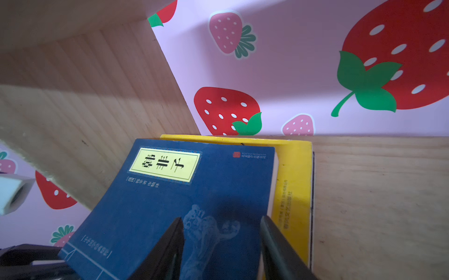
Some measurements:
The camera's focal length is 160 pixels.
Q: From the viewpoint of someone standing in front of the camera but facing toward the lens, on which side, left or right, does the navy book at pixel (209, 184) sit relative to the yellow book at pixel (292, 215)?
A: Right
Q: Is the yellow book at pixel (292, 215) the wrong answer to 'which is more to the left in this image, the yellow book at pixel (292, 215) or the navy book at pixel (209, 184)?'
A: Yes
